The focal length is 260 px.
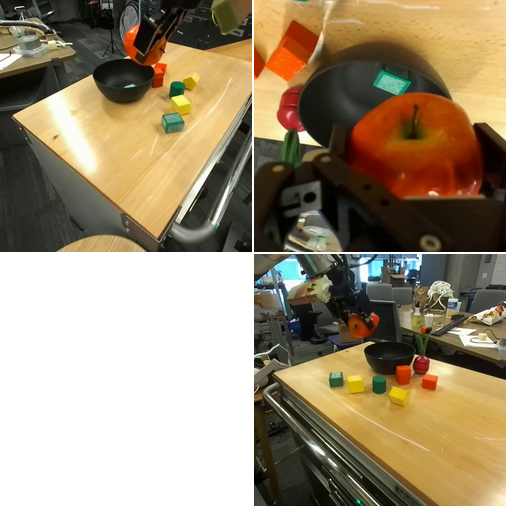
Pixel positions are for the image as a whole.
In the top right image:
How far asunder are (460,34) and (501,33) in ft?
0.125

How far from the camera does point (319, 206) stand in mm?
116

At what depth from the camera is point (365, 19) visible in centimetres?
26.5

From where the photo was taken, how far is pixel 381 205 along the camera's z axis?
0.082m

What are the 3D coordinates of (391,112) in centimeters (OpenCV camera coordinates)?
(0.6, -0.7, 14.5)

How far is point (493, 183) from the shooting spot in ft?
0.454

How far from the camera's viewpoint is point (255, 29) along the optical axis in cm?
28.3

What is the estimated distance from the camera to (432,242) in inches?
2.68

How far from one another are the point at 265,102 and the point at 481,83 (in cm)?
29.4

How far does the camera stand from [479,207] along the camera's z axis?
0.092 metres

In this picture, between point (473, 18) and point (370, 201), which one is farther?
point (473, 18)

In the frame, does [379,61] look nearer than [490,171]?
No

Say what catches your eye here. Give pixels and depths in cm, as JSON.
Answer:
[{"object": "apple", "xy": [419, 154], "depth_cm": 12.5}]

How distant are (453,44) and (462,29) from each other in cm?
1.8

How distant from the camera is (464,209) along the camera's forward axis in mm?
91

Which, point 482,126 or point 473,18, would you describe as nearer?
point 482,126

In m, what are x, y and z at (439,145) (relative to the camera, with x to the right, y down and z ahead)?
(0.029, 0.010, 0.128)

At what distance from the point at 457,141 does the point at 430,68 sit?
0.465 ft
